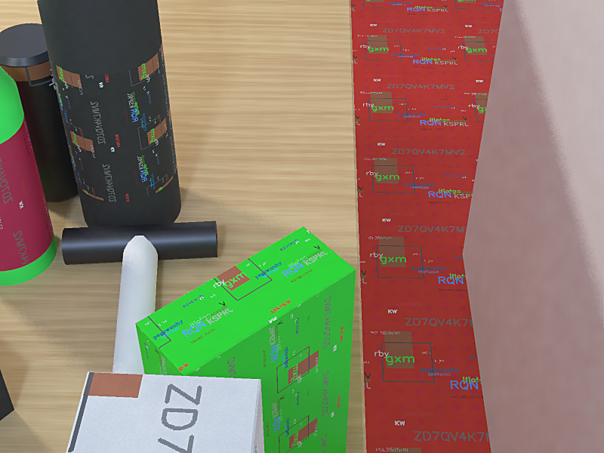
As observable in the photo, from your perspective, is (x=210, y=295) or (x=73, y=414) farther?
(x=73, y=414)

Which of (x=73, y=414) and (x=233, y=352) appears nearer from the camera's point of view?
(x=233, y=352)

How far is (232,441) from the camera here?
0.33m

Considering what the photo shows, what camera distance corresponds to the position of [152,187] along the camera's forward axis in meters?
0.69

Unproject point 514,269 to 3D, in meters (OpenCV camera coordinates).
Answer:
(0.270, 0.054, 1.212)

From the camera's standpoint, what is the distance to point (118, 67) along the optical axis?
0.61 metres

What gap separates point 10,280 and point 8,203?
2.79 inches

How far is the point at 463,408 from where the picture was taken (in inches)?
55.46

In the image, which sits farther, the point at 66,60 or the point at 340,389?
the point at 66,60

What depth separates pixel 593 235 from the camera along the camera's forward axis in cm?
87.1

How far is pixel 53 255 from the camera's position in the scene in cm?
70.3

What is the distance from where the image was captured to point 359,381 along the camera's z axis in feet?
2.04

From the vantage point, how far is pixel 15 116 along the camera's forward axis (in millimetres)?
611

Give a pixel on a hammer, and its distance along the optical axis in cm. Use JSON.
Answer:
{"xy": [137, 269], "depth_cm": 66.1}

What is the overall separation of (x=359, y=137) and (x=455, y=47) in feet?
1.28

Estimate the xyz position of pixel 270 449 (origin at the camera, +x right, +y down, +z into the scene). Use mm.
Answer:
(-17, 119, 509)

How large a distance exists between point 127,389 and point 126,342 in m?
0.27

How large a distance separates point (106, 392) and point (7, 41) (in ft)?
1.32
